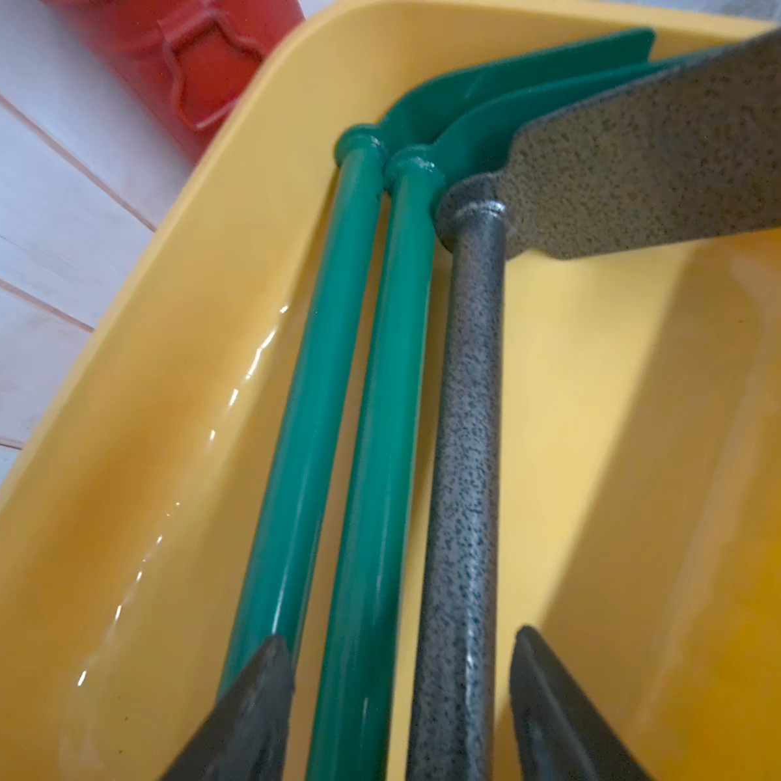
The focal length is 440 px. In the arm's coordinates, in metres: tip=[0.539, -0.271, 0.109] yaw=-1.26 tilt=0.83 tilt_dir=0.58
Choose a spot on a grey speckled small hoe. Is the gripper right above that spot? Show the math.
Grey speckled small hoe: pixel (679, 158)
Where the gripper would land: (416, 637)
Gap right in the image ~ 0.079 m
Gap up in the image ~ 0.119 m
Image right, in the arm's axes = (cos(yaw), sin(yaw)) = (cos(-1.26), sin(-1.26)) = (0.306, -0.952)
Image up, in the arm's axes = (-sin(yaw), cos(yaw)) = (0.952, 0.306)
Move = gap right * image right + gap up * image up = 0.079 * (0.306, -0.952) + 0.119 * (0.952, 0.306) = (0.137, -0.039) m
Goal = tip + move = (0.539, -0.271) + (0.137, -0.039) = (0.676, -0.310) m
Length of the move = sqrt(0.137**2 + (-0.039)**2) = 0.142 m
Lined up (within 0.02 m)? 0.142 >= 0.02, so no
